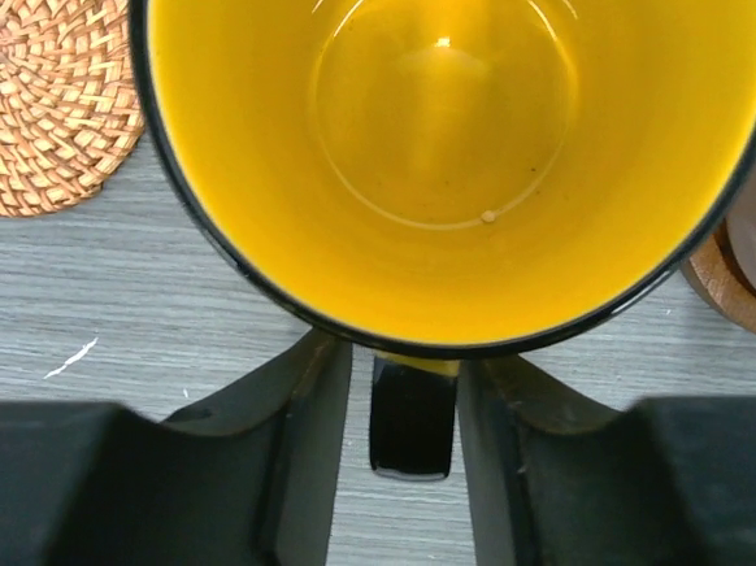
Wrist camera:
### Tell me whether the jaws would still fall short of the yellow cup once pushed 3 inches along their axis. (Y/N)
N.

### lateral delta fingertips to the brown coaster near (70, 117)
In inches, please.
Left: 4.1 inches.

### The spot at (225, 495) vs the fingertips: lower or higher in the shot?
Lower.

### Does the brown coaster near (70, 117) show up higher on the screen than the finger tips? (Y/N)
Y.

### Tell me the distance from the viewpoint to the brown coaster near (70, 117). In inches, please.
~6.2 inches.

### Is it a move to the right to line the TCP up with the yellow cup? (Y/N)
Y.

